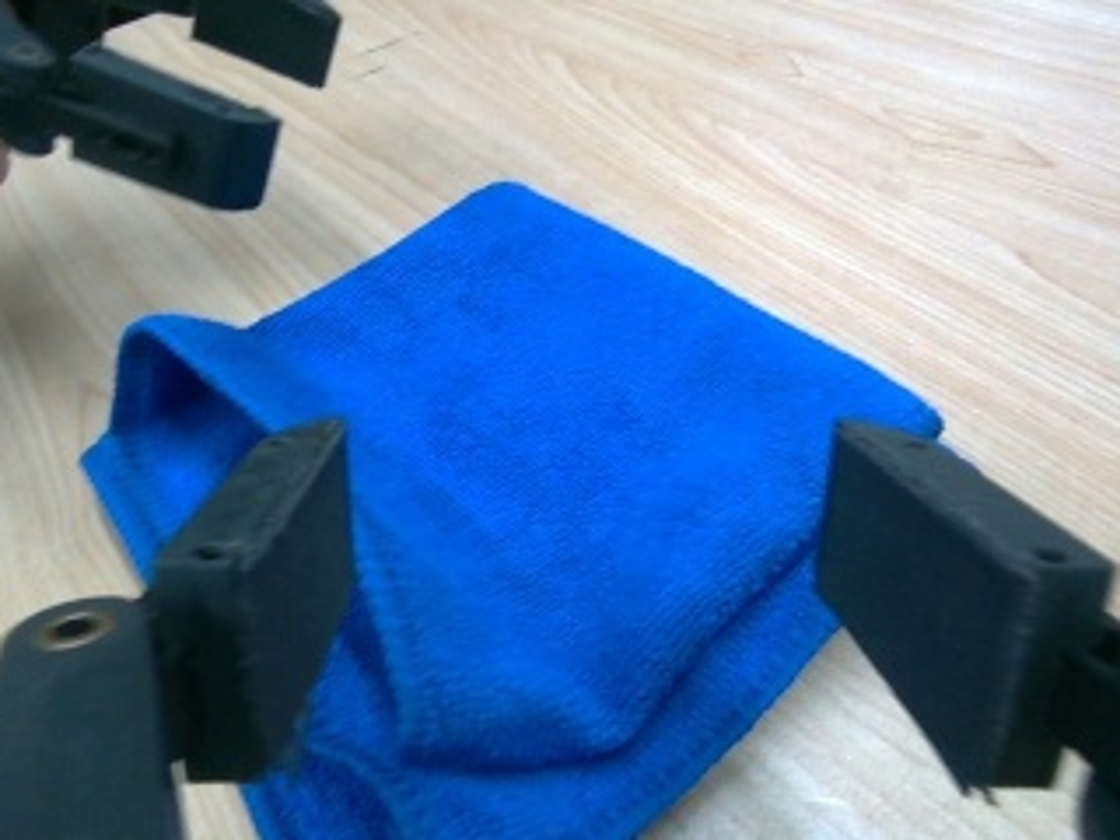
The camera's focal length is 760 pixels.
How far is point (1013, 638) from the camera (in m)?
0.07
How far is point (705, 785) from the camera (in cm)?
13.8
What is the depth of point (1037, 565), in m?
0.06
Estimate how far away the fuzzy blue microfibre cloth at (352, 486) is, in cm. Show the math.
Real size ≈ 14.9 cm
Opposite edges: (121, 362), (765, 709)
Apparent size = √((765 − 121)² + (709 − 362)²) = 732 px
Distance = focal length × real size ÷ apparent size = 760 × 14.9 ÷ 732 = 15.5 cm
